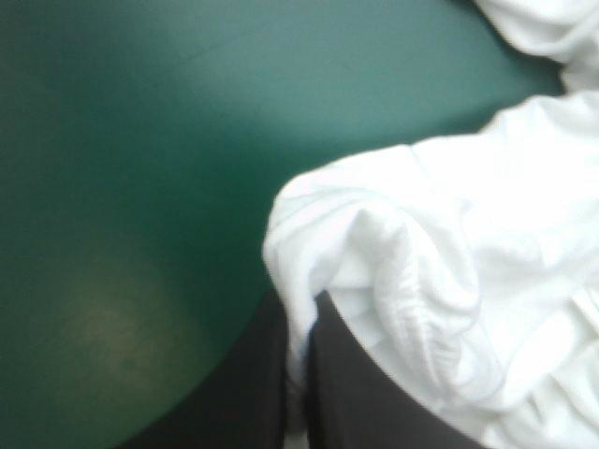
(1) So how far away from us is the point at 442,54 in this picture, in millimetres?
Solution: Approx. 183 millimetres
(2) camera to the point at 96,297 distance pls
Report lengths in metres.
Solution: Approx. 0.191 metres
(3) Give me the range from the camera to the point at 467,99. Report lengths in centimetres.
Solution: Approx. 18.7 centimetres
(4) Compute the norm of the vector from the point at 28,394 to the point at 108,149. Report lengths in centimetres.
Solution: Approx. 10.9 centimetres
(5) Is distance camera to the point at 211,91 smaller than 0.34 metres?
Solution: Yes
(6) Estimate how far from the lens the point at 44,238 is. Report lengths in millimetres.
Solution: Approx. 186 millimetres
